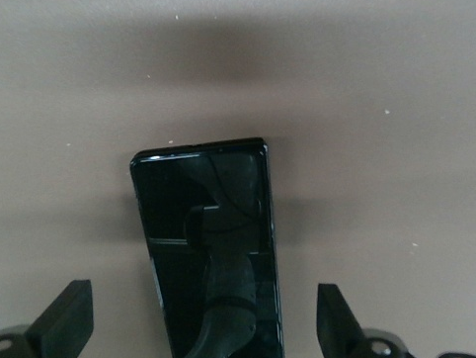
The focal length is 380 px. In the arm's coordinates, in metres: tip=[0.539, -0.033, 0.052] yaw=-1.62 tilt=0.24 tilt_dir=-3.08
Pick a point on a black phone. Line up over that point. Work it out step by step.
Black phone: at (203, 195)
Where the gripper would land: (210, 235)
Offset right in the image ≈ -0.002 m
Offset up in the image ≈ 0.024 m
Image right, in the arm's axes = (cos(yaw), sin(yaw)) = (cos(-1.62), sin(-1.62)) = (-0.049, -0.999)
Image up, in the arm's axes = (-sin(yaw), cos(yaw)) = (0.999, -0.049)
Move = offset right × image right + offset up × image up = -0.002 × (-0.049, -0.999) + 0.024 × (0.999, -0.049) = (0.024, 0.001) m
New position = tip + move = (0.539, -0.033) + (0.024, 0.001) = (0.563, -0.032) m
Length of the move = √(0.024² + 0.001²) = 0.024 m
Already lined up (within 0.02 m)? 0.024 ≥ 0.02, so no
